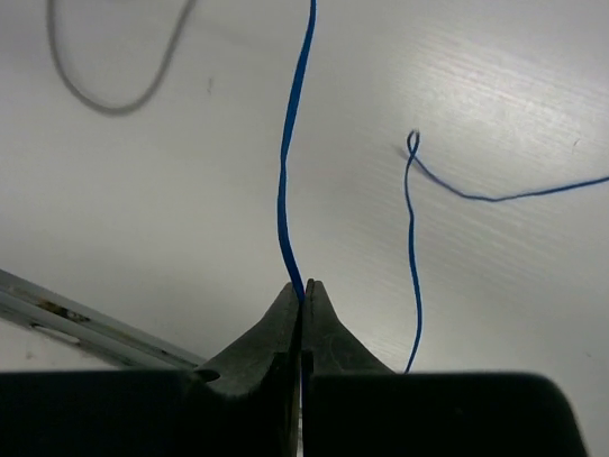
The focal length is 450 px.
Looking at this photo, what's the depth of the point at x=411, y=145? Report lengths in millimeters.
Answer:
I'd say 301 millimeters.
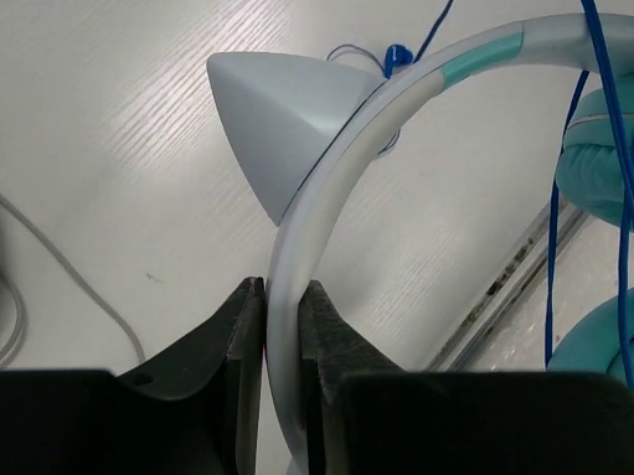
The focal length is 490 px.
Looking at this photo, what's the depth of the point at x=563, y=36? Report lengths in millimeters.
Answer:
I'd say 122 millimeters.
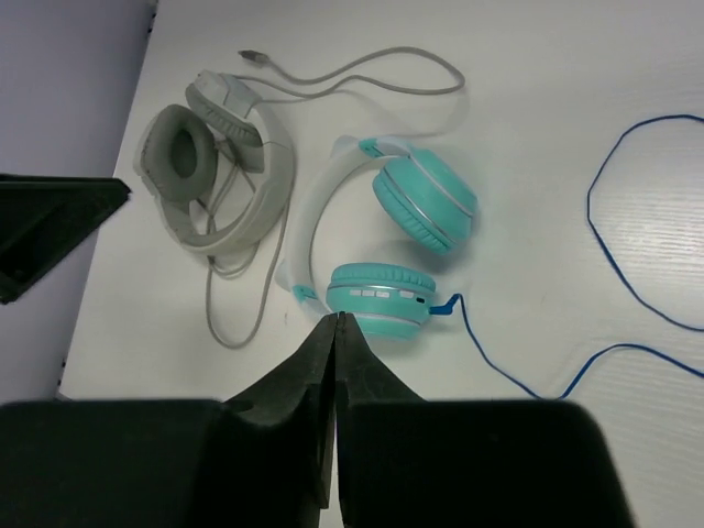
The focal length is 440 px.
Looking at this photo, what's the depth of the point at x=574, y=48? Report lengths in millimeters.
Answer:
I'd say 348 millimeters.
